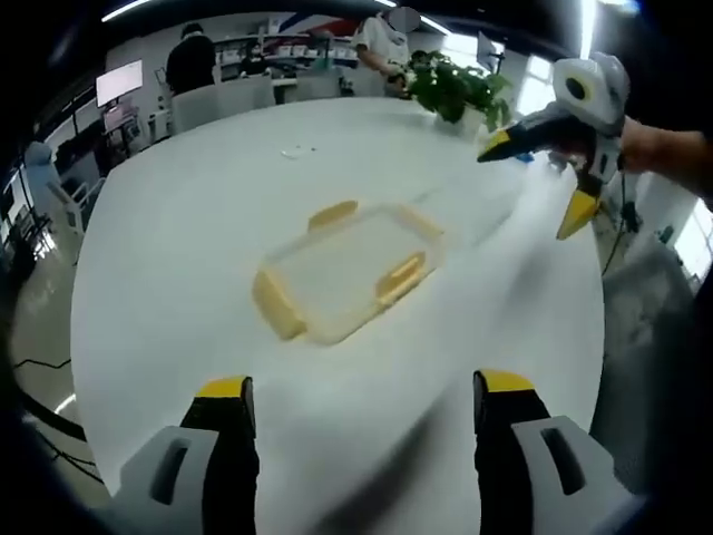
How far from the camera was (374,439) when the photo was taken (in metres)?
0.127

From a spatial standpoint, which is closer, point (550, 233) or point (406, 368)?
point (406, 368)

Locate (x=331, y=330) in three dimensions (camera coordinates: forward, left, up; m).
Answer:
(0.179, 0.025, -0.050)

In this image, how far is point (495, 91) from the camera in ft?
1.769

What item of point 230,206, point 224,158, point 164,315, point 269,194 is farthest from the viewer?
point 224,158

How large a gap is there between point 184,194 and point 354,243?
304 millimetres

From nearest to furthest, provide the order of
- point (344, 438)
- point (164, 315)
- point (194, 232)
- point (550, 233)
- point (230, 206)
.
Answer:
1. point (344, 438)
2. point (164, 315)
3. point (194, 232)
4. point (230, 206)
5. point (550, 233)

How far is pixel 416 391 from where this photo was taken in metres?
0.153

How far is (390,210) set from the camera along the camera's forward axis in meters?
0.298

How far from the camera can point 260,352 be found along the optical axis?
0.159 m

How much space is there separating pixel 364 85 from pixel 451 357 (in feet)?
5.211

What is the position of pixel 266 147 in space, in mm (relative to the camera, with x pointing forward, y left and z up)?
(421, 204, 251)

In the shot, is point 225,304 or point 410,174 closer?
point 225,304

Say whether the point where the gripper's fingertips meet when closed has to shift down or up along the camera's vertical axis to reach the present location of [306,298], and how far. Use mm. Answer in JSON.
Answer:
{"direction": "up", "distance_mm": 24}

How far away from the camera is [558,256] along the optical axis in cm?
28.9

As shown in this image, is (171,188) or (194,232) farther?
(171,188)

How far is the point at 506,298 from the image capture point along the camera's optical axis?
0.724 feet

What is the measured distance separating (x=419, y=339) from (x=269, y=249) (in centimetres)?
17.0

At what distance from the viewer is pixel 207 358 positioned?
0.481 ft

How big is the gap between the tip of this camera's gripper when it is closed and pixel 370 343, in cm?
5.3

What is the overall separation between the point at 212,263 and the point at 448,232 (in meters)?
0.277

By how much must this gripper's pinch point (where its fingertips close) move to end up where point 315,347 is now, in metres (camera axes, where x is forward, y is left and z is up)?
(0.045, 0.034, -0.010)

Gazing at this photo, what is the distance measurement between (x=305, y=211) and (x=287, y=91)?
9.746 ft

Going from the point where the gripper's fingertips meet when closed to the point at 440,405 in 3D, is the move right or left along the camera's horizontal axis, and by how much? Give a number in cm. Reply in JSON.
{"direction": "right", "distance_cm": 5.9}

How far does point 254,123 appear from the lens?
576 millimetres

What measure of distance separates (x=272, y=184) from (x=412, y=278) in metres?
0.248

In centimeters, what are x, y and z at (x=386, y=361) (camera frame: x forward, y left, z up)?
(16.8, -1.7, -7.1)
